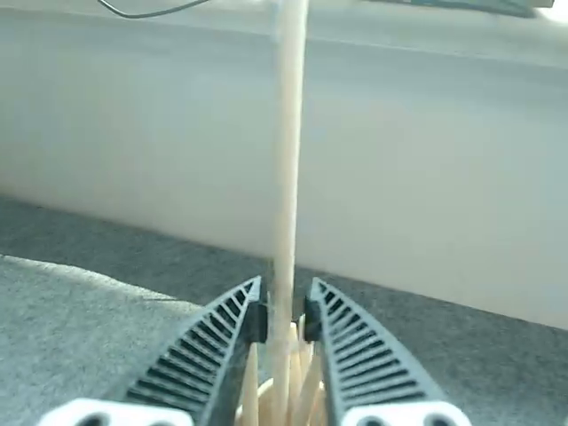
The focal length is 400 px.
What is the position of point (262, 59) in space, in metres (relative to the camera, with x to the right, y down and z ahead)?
(-0.027, -0.126, 0.329)

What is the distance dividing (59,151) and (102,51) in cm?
15.3

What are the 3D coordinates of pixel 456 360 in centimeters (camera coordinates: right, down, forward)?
(13.9, 12.7, 34.6)

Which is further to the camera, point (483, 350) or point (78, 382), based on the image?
point (483, 350)

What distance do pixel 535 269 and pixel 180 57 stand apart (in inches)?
14.52

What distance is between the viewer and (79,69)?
39.6cm

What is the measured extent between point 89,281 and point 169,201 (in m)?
0.117

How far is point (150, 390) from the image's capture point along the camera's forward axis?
0.265 feet

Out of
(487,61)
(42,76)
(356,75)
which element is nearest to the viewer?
(487,61)

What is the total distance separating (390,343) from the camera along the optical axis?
0.312 ft

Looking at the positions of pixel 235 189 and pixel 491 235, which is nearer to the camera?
pixel 491 235

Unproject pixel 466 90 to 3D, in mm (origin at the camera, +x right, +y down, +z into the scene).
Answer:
(126, -90, 294)

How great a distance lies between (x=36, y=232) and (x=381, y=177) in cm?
39.7

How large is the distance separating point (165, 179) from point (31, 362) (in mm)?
209

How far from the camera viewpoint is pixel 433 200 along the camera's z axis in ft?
1.163

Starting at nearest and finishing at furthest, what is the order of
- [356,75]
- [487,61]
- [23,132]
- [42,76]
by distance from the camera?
[487,61] → [356,75] → [42,76] → [23,132]

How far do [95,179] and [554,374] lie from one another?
19.98 inches

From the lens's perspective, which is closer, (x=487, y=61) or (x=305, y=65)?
(x=487, y=61)

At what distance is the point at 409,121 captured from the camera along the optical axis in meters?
0.321

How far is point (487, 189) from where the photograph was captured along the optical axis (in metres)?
0.333

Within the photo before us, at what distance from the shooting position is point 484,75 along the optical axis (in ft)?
0.935

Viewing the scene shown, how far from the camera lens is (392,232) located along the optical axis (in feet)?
1.269

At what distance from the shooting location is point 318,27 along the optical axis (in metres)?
0.286
